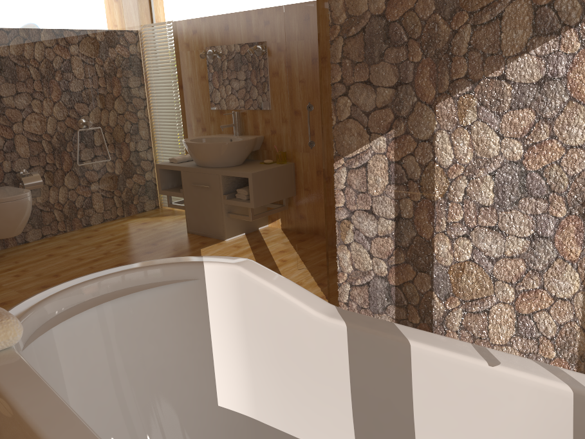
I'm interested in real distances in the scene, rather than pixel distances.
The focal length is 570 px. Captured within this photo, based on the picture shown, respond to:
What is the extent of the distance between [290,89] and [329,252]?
1.11 metres

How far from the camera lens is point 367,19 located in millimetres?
2481

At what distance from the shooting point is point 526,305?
7.59ft

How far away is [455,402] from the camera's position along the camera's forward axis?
141 centimetres

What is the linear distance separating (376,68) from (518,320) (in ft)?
4.03

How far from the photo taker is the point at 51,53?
475 cm

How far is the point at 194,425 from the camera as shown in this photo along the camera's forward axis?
1.90 m

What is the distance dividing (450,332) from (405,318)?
0.22 metres

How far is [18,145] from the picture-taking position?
4.63 m

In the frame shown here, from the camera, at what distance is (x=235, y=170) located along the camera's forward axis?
4.36 m

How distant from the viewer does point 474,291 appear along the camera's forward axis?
8.03 feet

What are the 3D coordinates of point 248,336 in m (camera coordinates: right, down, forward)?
(-0.14, 0.38, 1.85)

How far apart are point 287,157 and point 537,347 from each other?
8.86 feet

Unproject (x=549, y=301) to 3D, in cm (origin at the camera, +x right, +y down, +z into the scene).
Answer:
(102, 32, 225)

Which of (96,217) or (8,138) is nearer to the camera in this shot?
(8,138)

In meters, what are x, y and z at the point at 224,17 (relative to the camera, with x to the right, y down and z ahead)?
(-0.56, -1.64, 4.68)

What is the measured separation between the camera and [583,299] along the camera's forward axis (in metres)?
2.17

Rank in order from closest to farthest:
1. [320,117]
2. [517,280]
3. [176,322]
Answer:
[176,322], [517,280], [320,117]

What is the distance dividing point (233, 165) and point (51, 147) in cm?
161

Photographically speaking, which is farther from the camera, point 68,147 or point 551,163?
point 68,147

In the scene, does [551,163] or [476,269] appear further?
[476,269]

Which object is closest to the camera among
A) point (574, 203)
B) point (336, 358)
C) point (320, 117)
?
point (336, 358)

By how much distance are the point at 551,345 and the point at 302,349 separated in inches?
45.9
